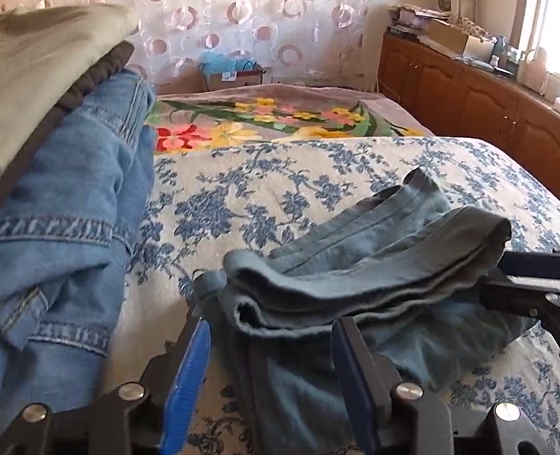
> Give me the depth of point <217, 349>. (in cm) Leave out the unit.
17.8
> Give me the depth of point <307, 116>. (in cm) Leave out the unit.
115.8
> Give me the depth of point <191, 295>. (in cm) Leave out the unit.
20.7
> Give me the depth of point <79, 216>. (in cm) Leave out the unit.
13.1
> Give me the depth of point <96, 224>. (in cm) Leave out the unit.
14.0
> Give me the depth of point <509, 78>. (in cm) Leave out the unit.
132.6
